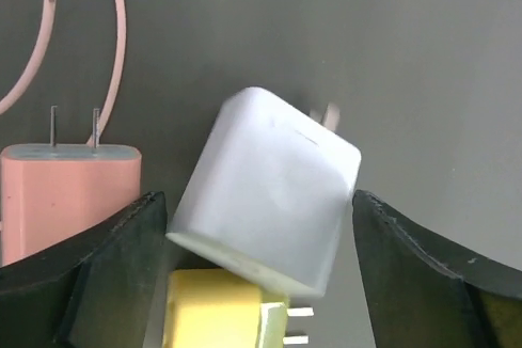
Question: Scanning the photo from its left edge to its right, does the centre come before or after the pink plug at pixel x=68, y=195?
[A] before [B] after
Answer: B

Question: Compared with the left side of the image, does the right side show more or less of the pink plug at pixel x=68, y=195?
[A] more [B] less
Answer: B

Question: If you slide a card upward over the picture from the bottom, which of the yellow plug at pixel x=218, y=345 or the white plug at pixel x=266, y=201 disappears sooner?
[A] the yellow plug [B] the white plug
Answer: A

